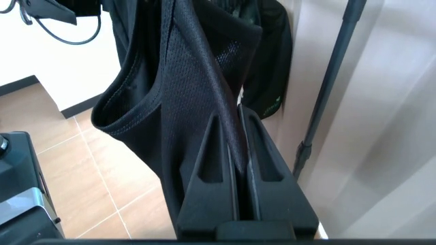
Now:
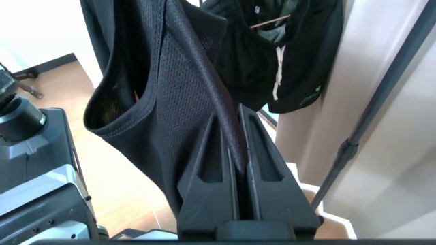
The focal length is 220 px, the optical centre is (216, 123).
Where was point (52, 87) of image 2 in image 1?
[9, 112]
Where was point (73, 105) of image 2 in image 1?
[36, 129]
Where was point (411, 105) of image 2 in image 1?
[354, 108]
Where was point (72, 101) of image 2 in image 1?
[34, 125]
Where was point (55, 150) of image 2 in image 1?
[19, 174]
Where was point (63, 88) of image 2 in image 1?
[22, 113]
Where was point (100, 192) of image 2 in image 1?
[69, 221]
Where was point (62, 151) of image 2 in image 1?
[27, 175]
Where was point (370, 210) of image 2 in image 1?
[335, 207]
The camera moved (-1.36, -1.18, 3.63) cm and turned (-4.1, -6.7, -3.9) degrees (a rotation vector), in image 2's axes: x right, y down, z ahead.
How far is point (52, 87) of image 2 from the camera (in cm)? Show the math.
Same point in image 1: (9, 112)
Lens distortion: too large to triangulate
Depth: about 205.0 cm
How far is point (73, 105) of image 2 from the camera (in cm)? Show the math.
Same point in image 1: (36, 129)
Lens distortion: too large to triangulate
Depth: about 187.3 cm
